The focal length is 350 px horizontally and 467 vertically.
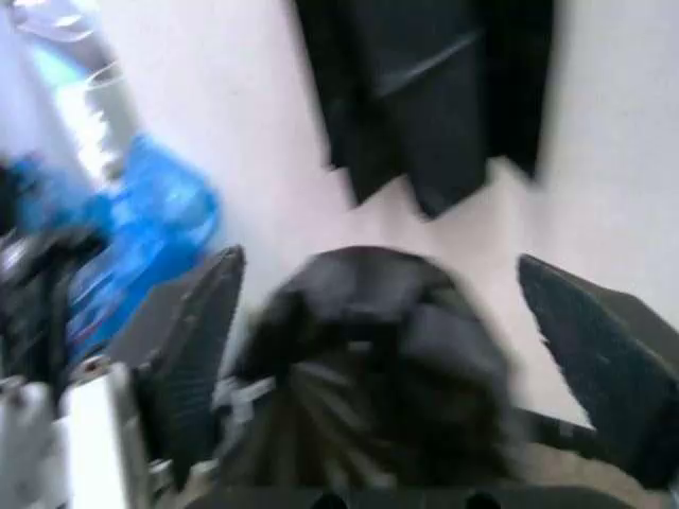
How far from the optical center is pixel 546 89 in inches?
11.98

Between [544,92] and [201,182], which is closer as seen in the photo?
[544,92]

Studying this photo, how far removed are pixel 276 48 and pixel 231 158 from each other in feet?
0.650

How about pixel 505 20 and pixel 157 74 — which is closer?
pixel 505 20

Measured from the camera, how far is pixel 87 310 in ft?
1.943

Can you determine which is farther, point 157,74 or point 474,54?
point 157,74

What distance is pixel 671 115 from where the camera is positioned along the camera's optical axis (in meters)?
0.320

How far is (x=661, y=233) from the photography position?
0.369m

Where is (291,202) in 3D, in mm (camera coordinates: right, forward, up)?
(-76, 606, 72)

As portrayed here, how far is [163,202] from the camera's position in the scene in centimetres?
66.3

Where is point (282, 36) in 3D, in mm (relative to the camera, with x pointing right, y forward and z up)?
(-70, 463, 222)

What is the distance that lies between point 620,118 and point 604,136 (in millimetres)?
18

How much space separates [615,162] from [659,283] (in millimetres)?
130

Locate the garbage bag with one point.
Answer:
(370, 319)

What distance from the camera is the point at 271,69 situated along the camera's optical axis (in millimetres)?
496

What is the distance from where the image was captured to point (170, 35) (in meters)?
0.547

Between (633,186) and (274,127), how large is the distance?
1.515 feet

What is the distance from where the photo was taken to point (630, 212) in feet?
1.224
